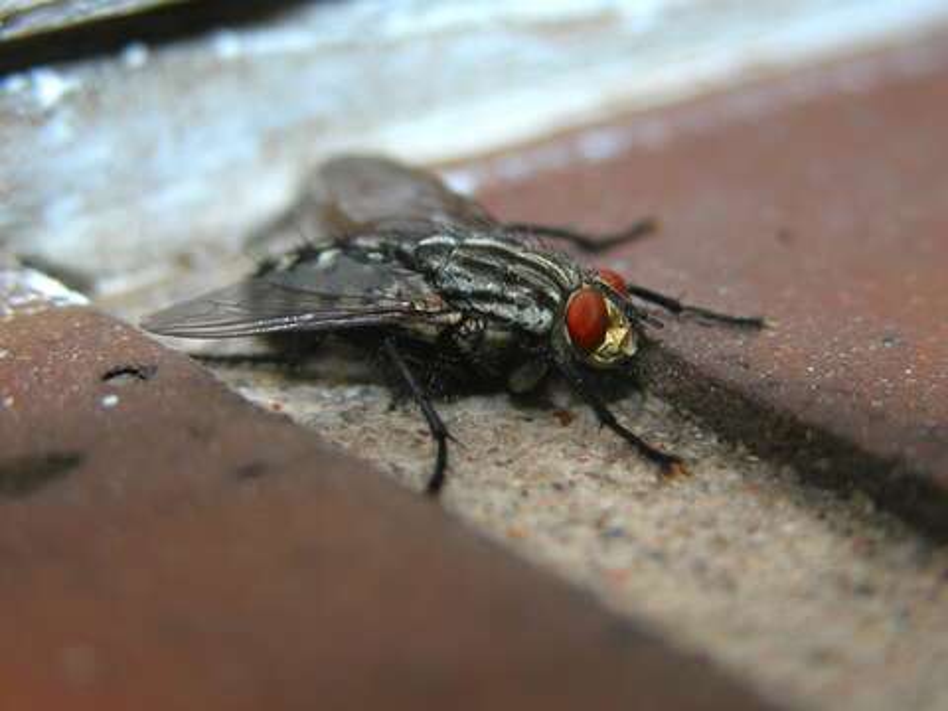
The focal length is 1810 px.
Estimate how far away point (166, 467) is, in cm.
3.6
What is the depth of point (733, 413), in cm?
3.9
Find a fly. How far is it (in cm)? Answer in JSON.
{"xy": [445, 293], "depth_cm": 4.5}
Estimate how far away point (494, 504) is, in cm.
3.8
